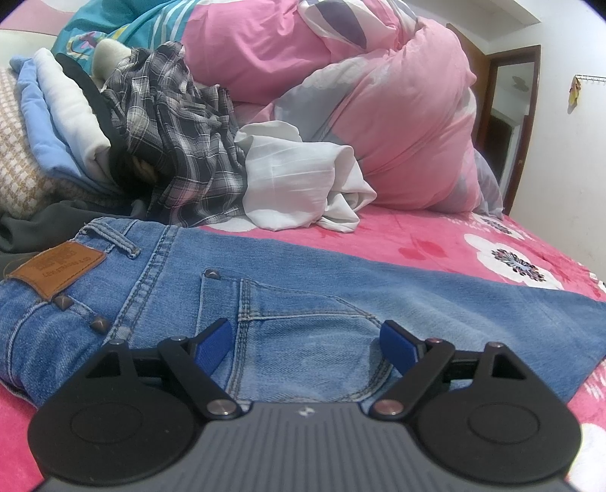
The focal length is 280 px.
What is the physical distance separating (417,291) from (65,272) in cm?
24.7

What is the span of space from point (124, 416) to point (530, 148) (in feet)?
8.292

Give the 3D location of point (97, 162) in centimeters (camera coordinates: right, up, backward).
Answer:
(-18.2, 8.4, -18.8)

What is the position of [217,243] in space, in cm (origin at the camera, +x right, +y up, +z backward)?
(-6.7, 1.1, -20.9)

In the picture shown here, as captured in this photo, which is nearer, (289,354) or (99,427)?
(99,427)

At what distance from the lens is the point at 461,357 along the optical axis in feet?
0.261

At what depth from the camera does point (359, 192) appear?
44.1 cm

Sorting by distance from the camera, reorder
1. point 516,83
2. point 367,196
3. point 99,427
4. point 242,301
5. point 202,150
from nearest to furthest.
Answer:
point 99,427
point 242,301
point 202,150
point 367,196
point 516,83

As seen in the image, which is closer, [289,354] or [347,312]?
[289,354]

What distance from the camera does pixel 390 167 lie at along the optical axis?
0.496 meters

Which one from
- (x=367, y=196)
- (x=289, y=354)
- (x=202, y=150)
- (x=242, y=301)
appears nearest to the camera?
(x=289, y=354)

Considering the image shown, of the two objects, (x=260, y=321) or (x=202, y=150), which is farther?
(x=202, y=150)

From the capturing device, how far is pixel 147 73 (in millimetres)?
233

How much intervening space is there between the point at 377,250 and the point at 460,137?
0.383 metres

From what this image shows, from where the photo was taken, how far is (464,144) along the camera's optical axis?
527 mm

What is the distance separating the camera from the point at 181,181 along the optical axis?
0.842 feet

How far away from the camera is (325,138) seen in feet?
1.500

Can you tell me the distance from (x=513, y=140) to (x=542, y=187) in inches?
38.81

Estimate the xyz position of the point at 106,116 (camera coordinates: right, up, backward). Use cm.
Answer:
(-18.8, 13.5, -19.3)

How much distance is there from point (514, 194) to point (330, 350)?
239.1cm

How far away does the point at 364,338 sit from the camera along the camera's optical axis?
0.509 ft

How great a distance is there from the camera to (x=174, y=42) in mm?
270

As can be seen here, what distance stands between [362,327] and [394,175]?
426 millimetres
